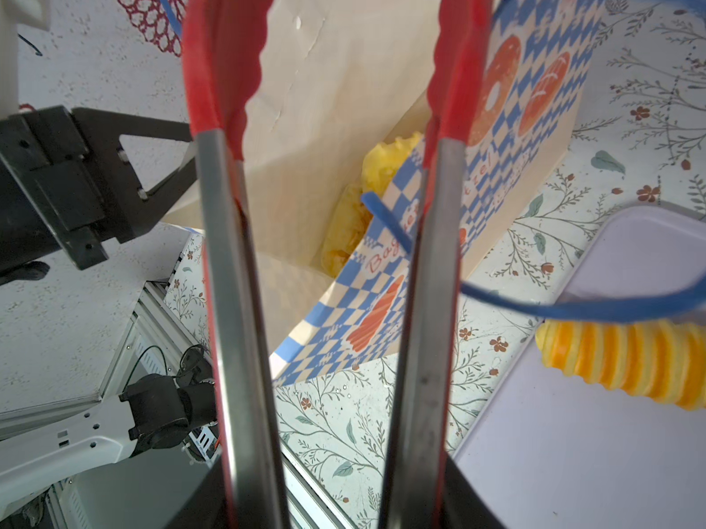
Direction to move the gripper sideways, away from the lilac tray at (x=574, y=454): left.
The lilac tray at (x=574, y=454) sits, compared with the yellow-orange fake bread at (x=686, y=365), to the left in the photo.
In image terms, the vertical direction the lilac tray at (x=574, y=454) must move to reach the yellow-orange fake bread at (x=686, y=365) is up.
